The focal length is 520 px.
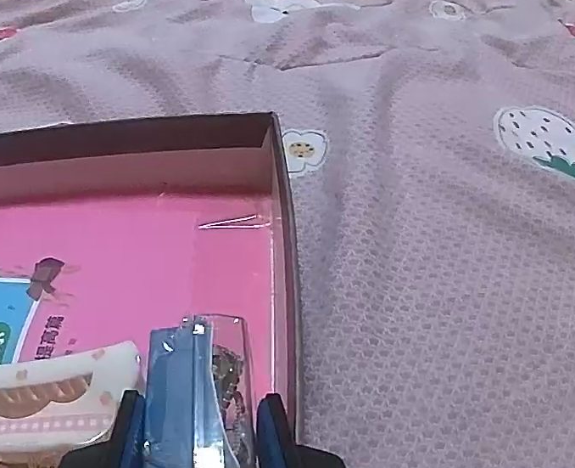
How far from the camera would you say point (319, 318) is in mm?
179

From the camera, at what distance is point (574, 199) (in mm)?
215

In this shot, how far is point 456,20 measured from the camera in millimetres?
398

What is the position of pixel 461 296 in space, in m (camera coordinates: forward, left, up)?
(0.183, -0.064, -0.022)

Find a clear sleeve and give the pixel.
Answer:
[186,428]

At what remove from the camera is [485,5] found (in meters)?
0.434

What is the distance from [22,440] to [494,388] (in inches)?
5.69

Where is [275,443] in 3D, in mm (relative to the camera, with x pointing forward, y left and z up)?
(99, 2, -42)

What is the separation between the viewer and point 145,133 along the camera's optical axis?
0.230 m

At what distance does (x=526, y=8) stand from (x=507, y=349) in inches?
15.51

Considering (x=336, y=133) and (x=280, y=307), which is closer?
(x=280, y=307)

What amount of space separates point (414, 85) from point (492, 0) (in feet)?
0.796

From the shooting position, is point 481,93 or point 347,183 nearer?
point 347,183

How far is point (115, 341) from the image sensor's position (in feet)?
0.580

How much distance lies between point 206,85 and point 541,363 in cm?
23.4

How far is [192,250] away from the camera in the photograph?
21.3 cm

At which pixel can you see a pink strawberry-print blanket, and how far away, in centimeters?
(504,275), 18.9 centimeters

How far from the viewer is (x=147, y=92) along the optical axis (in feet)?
0.978
